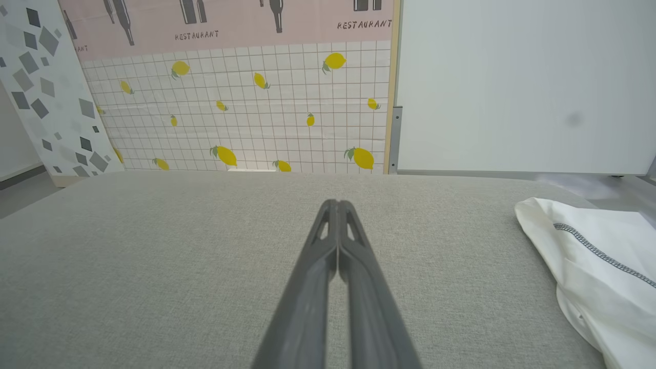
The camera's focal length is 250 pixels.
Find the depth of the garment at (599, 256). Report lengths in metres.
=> 0.240
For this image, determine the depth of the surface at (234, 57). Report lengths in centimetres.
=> 90.1
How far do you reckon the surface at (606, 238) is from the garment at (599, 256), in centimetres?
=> 3.3
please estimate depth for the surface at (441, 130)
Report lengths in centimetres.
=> 107.8
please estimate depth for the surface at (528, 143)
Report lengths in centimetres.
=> 105.1
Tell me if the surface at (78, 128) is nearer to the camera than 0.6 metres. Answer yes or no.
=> No
